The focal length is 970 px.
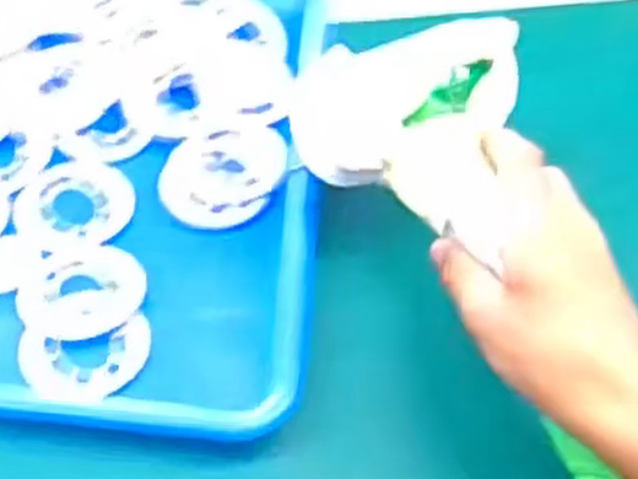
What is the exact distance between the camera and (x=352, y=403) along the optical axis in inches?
18.80

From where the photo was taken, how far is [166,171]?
0.545 meters

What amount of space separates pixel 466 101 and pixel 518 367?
14.9 cm

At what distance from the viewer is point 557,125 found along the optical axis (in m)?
0.750

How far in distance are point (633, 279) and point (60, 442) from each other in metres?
0.469

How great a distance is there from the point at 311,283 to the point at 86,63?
20.1cm

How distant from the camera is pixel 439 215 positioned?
485mm

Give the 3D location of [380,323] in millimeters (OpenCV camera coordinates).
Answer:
(31, 43, 486)

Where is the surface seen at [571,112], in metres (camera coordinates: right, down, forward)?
(0.188, -0.094, 0.744)

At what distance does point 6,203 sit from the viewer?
1.711 feet

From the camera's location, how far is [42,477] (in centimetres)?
44.4

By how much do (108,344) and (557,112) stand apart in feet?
1.360

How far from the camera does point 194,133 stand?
559 mm

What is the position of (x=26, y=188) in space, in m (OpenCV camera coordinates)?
(-0.160, -0.027, 0.529)

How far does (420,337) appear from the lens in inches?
18.89

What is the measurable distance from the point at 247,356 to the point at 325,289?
56mm

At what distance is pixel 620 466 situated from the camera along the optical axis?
387 millimetres

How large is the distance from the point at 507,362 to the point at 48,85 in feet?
1.028
